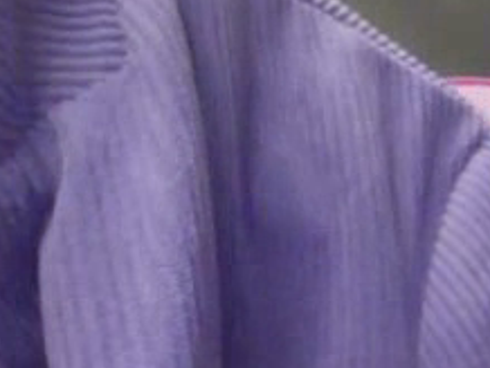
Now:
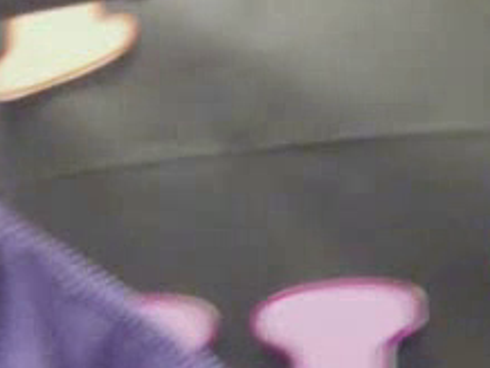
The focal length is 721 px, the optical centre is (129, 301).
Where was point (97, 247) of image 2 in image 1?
hidden
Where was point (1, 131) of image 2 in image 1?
out of view
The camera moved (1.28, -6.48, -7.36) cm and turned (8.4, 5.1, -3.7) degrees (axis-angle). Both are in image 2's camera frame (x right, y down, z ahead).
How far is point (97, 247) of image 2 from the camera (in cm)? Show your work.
In image 1: hidden, so can't triangulate
Depth by eye ≈ 60.6 cm
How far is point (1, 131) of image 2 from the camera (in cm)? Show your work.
In image 1: out of view, so can't triangulate
Depth by eye ≈ 67.1 cm
